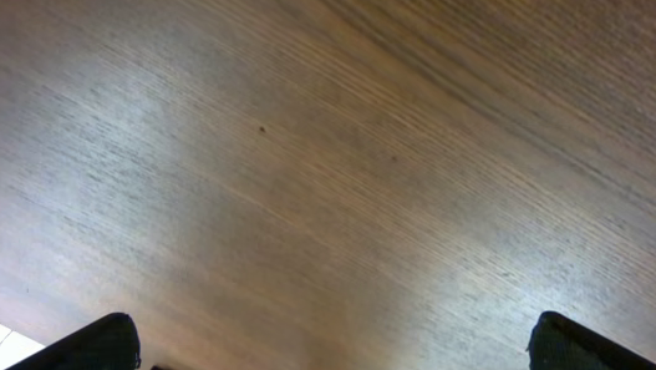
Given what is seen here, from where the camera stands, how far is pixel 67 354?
0.239ft

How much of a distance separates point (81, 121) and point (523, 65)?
22.5cm

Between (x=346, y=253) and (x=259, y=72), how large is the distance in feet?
0.36

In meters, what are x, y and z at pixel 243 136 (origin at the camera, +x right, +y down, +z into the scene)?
(-0.043, -0.025, 0.207)

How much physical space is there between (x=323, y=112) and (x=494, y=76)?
7.6 cm

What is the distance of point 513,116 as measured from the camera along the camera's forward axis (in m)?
0.17

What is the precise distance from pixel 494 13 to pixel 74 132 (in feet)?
0.74

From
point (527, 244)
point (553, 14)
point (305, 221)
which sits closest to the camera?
point (553, 14)

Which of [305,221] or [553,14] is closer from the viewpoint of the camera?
[553,14]

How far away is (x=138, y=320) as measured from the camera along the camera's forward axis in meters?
0.32

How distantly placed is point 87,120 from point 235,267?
120mm

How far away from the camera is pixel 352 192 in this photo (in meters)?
0.21

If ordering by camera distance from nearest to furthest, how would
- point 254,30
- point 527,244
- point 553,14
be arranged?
point 553,14, point 254,30, point 527,244

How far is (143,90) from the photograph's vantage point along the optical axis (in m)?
0.21

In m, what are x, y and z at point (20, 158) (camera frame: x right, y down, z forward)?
(-0.190, -0.016, 0.253)

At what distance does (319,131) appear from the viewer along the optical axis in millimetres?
195

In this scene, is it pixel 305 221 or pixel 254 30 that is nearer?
pixel 254 30

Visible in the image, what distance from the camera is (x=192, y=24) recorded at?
7.19 inches

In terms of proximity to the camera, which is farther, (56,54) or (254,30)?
(56,54)

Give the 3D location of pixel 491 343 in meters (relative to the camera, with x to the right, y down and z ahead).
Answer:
(0.100, 0.097, 0.243)

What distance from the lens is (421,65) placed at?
0.17 metres

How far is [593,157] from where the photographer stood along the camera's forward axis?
0.17m

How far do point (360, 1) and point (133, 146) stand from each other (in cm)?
14.7
